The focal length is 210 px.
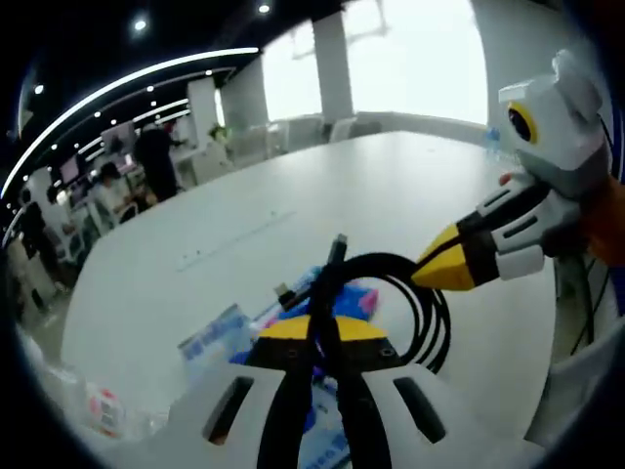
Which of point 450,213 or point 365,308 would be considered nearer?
point 365,308

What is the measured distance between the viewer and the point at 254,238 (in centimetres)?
40.2

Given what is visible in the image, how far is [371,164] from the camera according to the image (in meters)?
0.763

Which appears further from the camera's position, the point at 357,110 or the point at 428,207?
the point at 357,110

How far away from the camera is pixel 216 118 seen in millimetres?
4424

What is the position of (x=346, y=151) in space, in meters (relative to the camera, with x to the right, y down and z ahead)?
(0.131, -0.394, 1.002)

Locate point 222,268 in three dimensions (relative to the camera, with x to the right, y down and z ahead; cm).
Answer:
(-17.4, 6.9, 33.3)

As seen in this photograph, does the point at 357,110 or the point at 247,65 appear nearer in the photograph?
the point at 357,110

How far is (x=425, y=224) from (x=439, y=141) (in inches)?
51.16

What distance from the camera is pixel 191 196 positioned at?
2.325ft

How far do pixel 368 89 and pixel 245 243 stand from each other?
8.694 ft

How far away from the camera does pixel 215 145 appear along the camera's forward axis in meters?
2.551

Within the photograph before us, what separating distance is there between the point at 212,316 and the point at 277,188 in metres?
0.464

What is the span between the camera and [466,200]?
0.449 metres

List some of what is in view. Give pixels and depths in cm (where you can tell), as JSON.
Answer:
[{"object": "blue-white packet", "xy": [211, 337], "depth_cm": 19.4}, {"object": "coiled black cable", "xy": [433, 311]}]

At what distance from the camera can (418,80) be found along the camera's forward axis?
1.645 m

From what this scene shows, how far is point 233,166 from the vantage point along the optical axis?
7.046ft

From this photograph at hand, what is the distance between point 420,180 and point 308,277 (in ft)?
1.653
